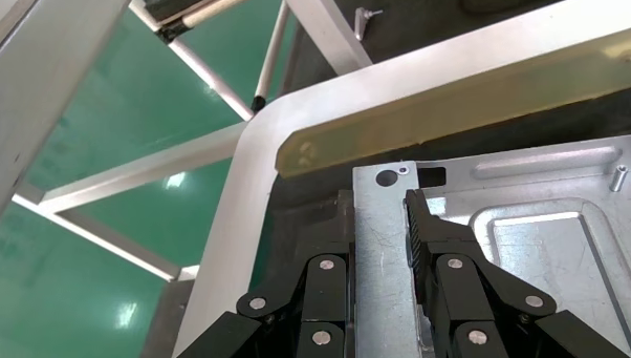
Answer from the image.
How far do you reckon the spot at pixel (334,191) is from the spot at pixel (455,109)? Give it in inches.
3.6 inches
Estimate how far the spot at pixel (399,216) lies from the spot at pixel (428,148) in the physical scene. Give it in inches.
4.8 inches
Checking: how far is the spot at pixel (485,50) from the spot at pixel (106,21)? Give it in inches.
10.7 inches
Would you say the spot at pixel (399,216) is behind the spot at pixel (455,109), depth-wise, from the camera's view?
No
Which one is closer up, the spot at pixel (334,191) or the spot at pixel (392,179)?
The spot at pixel (392,179)
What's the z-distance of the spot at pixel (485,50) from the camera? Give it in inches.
14.2 inches
